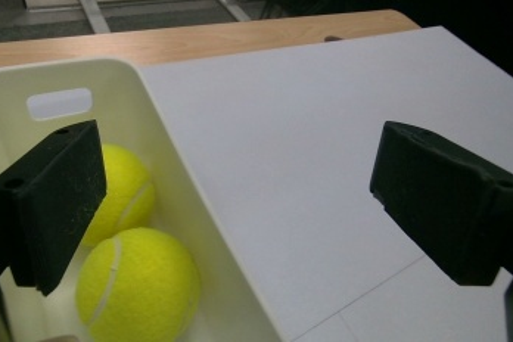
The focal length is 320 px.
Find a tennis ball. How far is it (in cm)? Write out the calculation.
Position in the image: (139, 286)
Endpoints: (77, 284), (199, 284)
Apparent size = 199 − 77 = 122 px
Physical size ≈ 6.6 cm
Distance = focal length × physical size / apparent size = 320 × 6.6 / 122 = 17.3 cm
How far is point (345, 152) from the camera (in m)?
0.339
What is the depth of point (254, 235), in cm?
25.7
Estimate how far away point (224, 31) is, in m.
0.482
